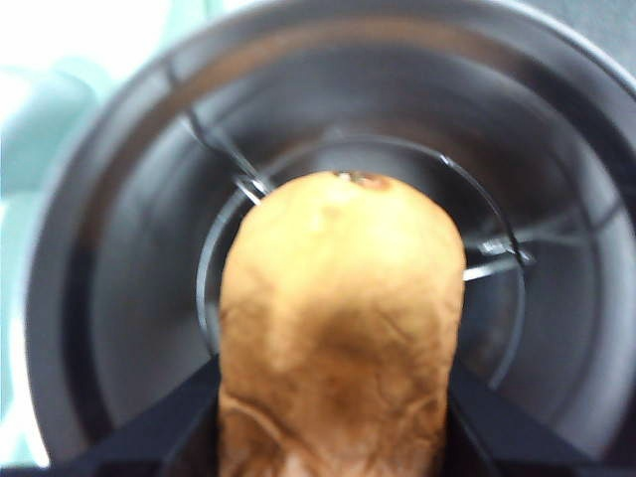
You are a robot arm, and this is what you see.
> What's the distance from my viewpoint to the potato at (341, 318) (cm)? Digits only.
7.4
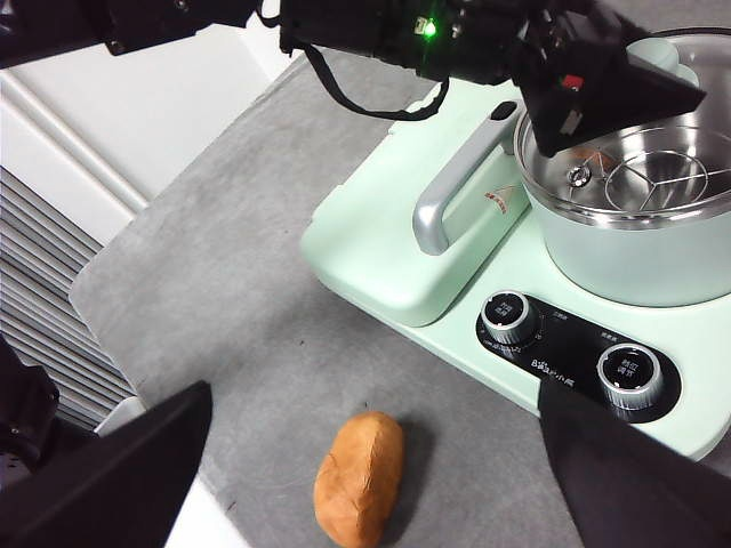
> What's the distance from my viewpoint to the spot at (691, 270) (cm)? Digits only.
29.4
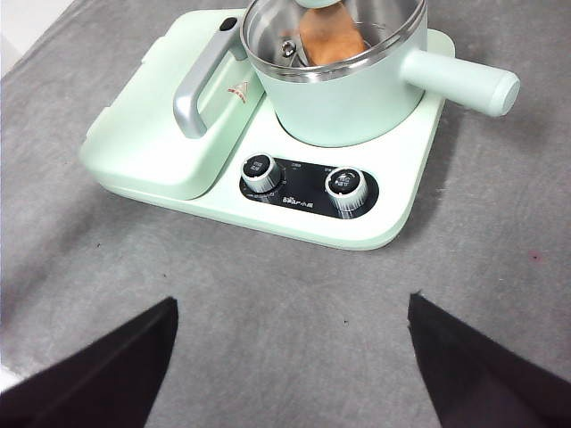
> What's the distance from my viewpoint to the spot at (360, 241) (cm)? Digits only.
32.4
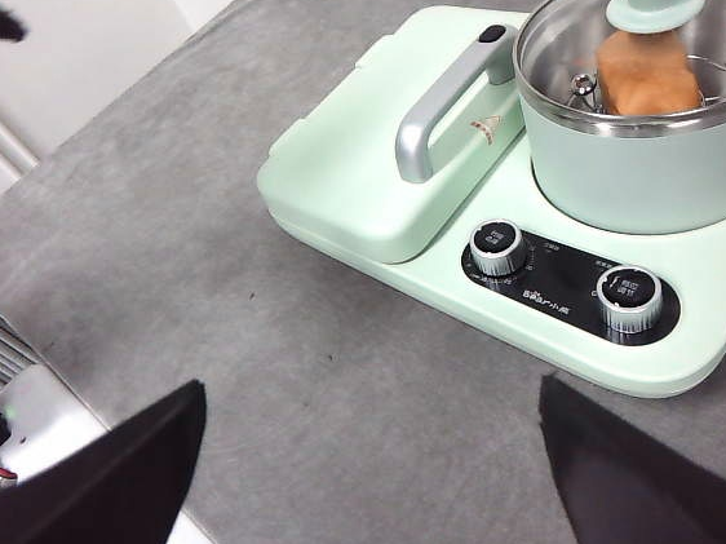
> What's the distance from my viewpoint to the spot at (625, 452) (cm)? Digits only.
8.8
